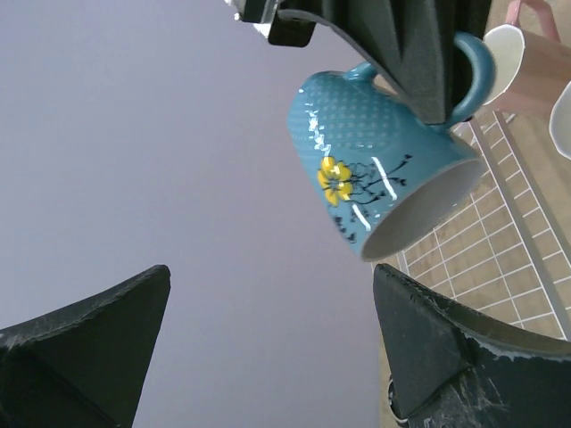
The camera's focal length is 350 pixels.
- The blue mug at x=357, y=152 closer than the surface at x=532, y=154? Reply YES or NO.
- YES
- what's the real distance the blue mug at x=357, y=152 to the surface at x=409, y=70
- 0.044 m
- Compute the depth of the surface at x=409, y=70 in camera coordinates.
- 0.162 m
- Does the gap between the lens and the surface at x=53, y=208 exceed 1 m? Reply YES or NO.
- NO
